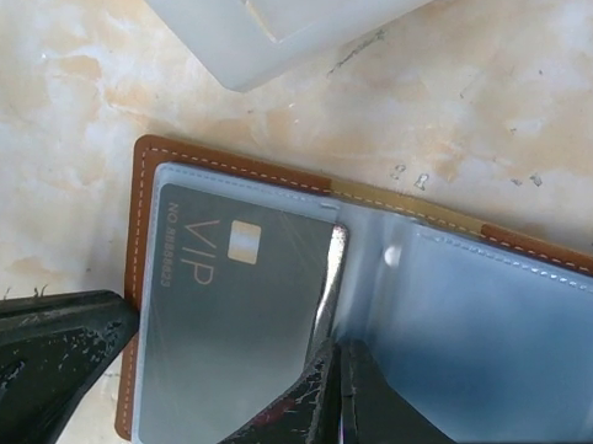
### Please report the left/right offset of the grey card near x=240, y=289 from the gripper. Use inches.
Should be 1.2in left.

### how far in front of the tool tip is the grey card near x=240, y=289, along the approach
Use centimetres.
Roughly 1.4cm.

